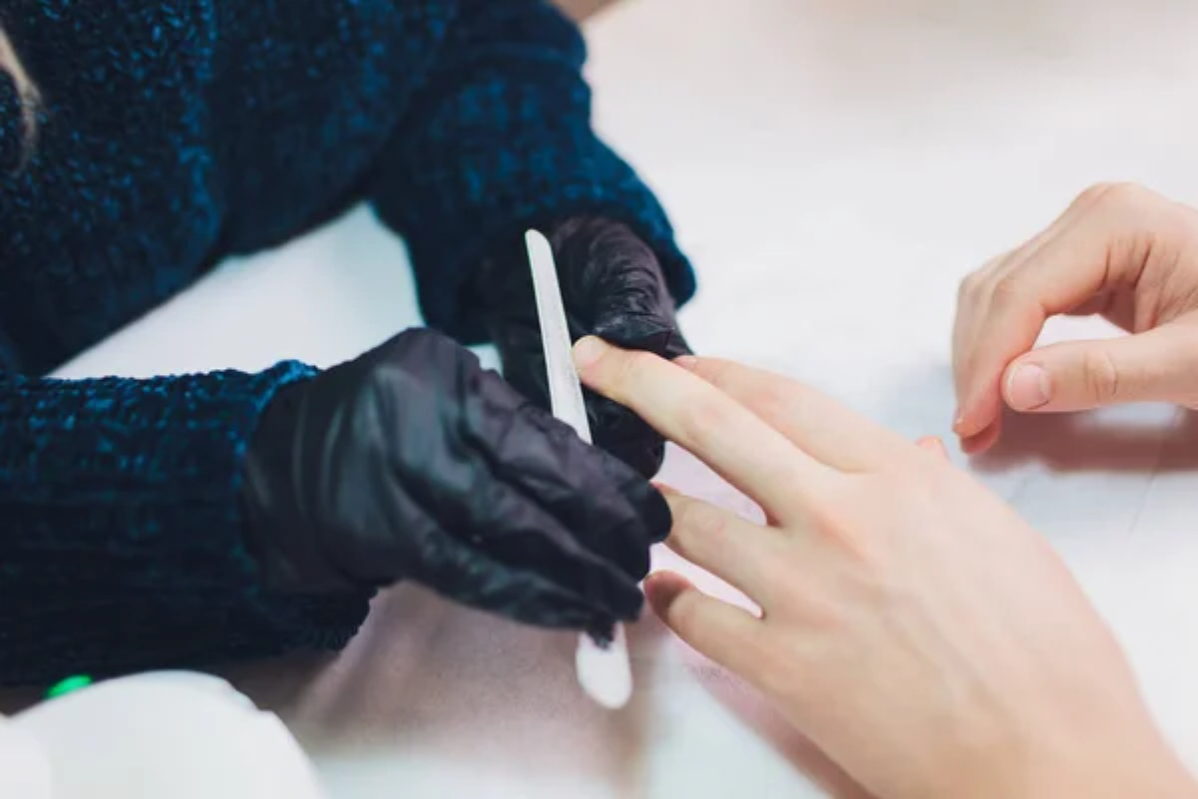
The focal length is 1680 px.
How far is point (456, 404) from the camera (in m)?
0.53
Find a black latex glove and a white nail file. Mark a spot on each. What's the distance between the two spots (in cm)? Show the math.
Black latex glove: at (444, 494), depth ≈ 52.0 cm
White nail file: at (570, 410), depth ≈ 58.9 cm
Offset across the image ≈ 4.6 cm
Depth offset = 58.9 - 52.0 = 6.9 cm
Straight-line distance = sqrt(offset across the image^2 + depth offset^2) = sqrt(4.6^2 + 6.9^2) = 8.3 cm
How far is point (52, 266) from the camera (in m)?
0.65
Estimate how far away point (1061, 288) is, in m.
0.64
